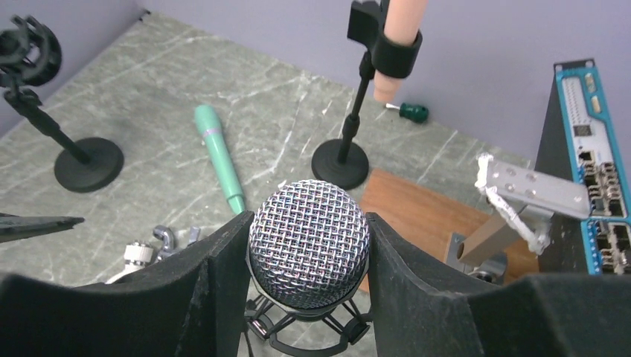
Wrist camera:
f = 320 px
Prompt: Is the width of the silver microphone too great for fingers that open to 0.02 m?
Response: Yes.

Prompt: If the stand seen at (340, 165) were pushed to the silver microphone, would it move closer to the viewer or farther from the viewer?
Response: Closer.

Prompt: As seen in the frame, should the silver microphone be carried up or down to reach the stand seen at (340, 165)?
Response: Up.

